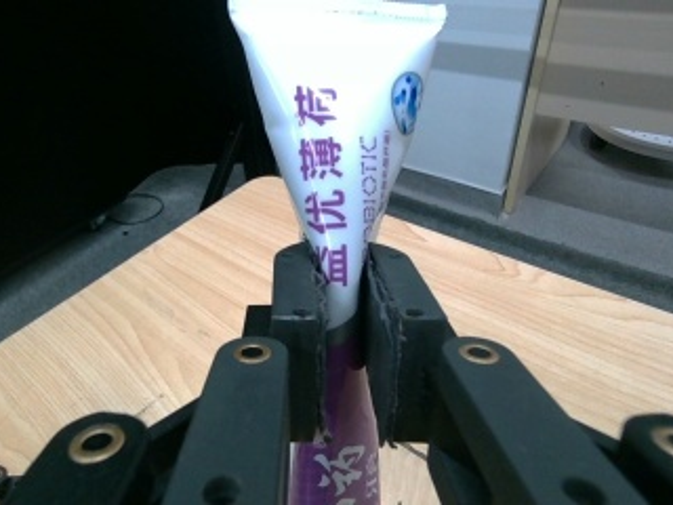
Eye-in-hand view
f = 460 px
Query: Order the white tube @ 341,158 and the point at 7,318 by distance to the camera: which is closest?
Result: the white tube @ 341,158
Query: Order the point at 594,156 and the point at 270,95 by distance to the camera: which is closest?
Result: the point at 270,95
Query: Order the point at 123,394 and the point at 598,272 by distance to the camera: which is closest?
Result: the point at 123,394
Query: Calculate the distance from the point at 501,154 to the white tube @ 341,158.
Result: approx. 138 centimetres
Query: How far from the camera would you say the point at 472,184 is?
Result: approx. 147 centimetres
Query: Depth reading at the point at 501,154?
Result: approx. 136 centimetres
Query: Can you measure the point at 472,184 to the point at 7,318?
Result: approx. 144 centimetres
